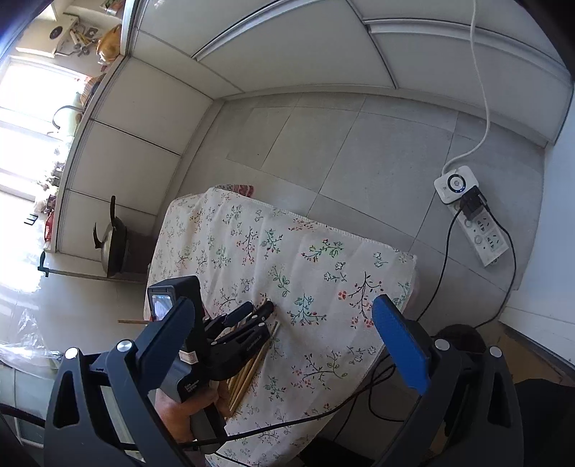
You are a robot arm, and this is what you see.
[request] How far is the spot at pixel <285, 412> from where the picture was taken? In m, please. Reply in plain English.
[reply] Approximately 0.242 m.
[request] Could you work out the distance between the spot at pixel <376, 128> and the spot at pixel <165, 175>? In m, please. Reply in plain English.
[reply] Straight line: 1.177 m.
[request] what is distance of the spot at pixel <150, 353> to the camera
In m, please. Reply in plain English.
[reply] The spot at pixel <150, 353> sits about 0.065 m away.
